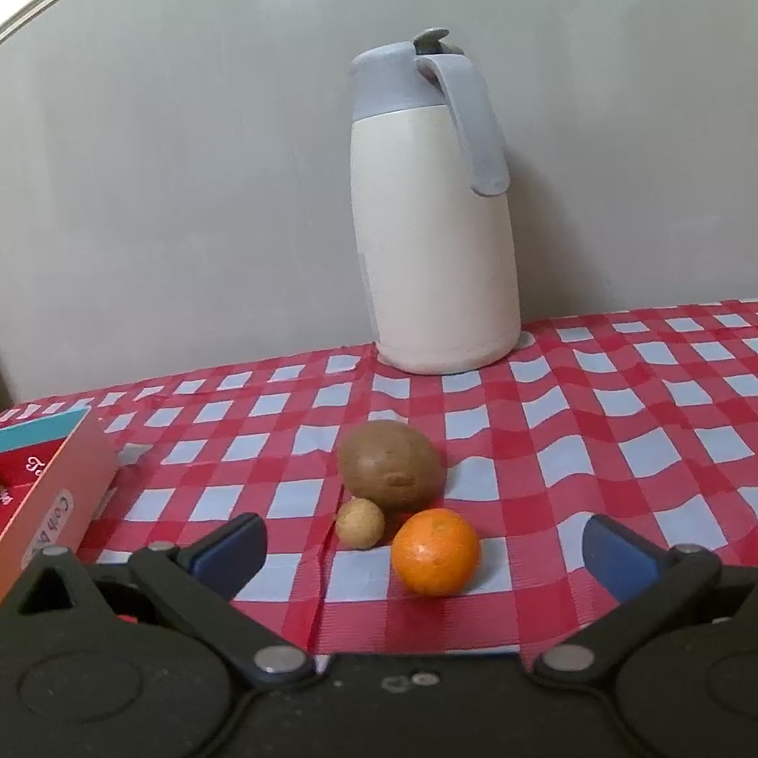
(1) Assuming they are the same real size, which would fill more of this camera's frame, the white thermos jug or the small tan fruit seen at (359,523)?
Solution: The small tan fruit.
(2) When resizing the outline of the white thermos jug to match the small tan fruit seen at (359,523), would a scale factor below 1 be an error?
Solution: No.
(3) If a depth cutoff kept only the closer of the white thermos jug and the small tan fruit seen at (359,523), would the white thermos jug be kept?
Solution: No.
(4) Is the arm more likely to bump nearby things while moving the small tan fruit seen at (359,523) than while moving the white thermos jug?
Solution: No.
